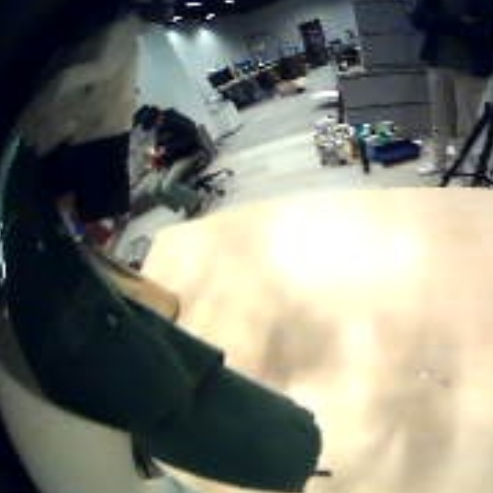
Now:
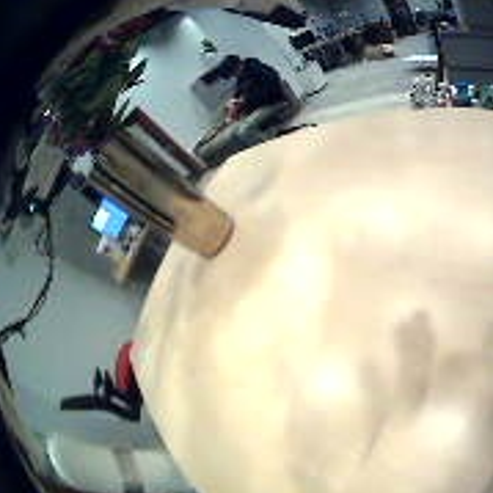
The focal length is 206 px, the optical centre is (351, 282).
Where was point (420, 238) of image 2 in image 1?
[296, 303]
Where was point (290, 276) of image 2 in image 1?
[235, 333]
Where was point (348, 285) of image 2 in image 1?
[266, 333]
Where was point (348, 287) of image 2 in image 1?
[266, 334]
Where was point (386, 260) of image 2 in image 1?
[282, 317]
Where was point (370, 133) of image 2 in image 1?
[268, 227]
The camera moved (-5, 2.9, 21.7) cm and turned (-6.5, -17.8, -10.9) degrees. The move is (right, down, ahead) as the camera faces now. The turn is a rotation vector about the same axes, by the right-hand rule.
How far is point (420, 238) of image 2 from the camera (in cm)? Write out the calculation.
Same point in image 1: (296, 303)
Lens distortion: small
Without the rotation = (296, 303) rotated by (6.5, 17.8, 10.9) degrees = (360, 275)
Disparity in x = 360 - 420 = -60 px
Pixels from centre = 360 - 351 = 9 px
Depth = (focal length * move right - pixels from centre * move ahead) / disparity = (206 * (-5) - 9 * 21.7) / (-60) = (-1030 - 195.3) / (-60) = -1225.3 / (-60) = 20.4 cm
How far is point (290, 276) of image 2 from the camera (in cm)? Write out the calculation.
Same point in image 1: (235, 333)
Lens distortion: too large to triangulate
Depth ~ 23.9 cm
